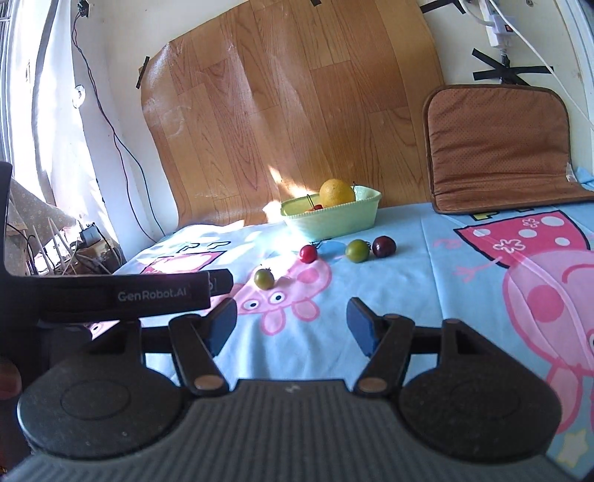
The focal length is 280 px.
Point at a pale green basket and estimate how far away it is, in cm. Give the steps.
Pixel: (326, 223)
Endpoints: (286, 224), (378, 204)
Apparent size = sqrt((378 - 286)**2 + (224 - 204)**2) = 94 px
Real size ~ 15.2 cm
Depth = focal length * real size / apparent size = 280 * 15.2 / 94 = 45.3 cm
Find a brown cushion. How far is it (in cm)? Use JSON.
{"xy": [498, 142], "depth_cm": 42.5}
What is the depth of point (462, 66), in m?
0.407
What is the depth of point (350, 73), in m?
0.478
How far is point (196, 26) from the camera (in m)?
0.541
